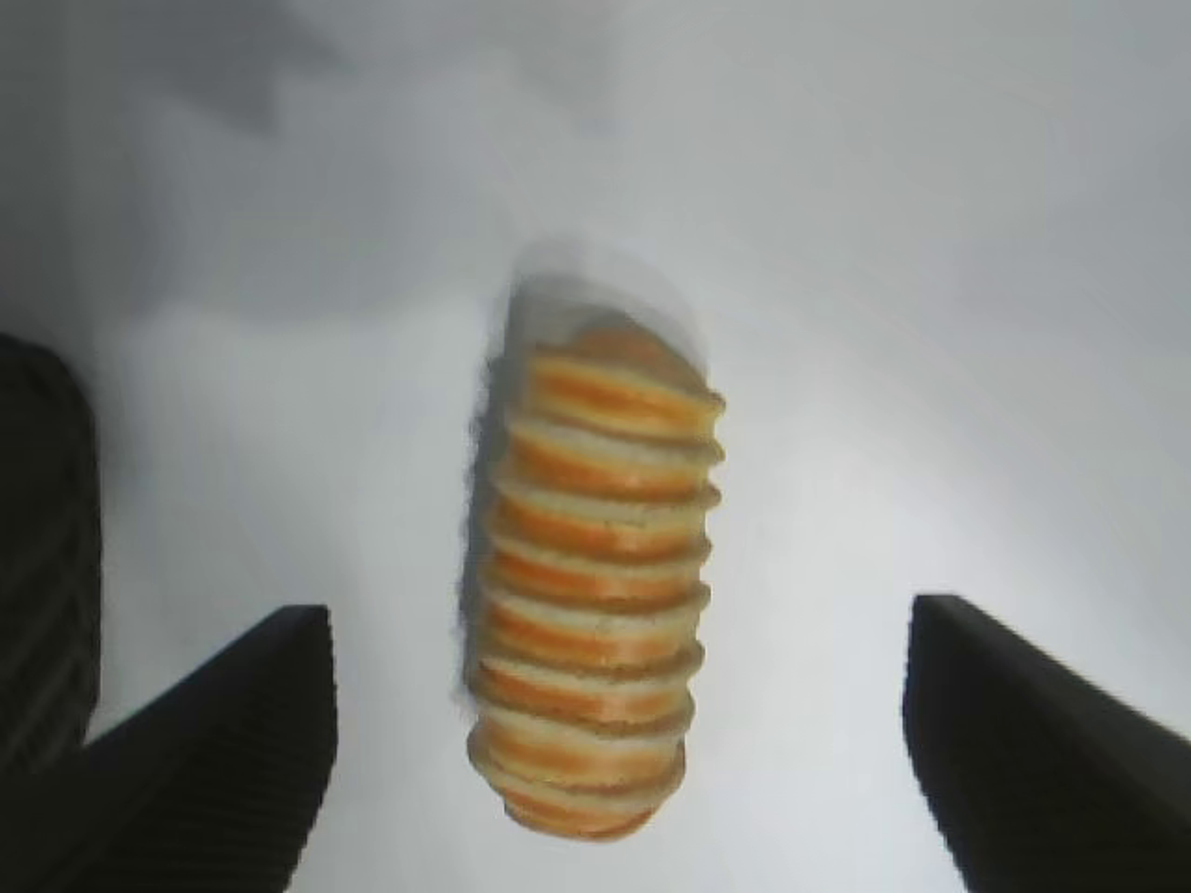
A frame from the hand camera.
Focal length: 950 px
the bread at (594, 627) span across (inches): 2.0
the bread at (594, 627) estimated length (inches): 4.5
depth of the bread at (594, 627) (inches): 7.8
